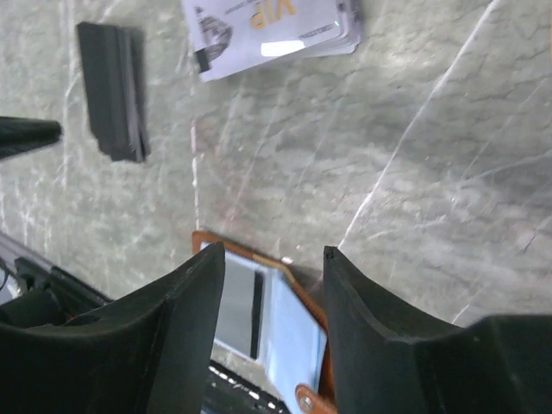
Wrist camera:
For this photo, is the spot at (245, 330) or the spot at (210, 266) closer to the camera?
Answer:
The spot at (210, 266)
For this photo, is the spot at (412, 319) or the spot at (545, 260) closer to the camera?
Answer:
The spot at (412, 319)
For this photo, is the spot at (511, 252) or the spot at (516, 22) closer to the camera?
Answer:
The spot at (516, 22)
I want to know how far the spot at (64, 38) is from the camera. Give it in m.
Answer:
0.32 meters
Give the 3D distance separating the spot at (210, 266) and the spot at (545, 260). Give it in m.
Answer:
0.15 meters
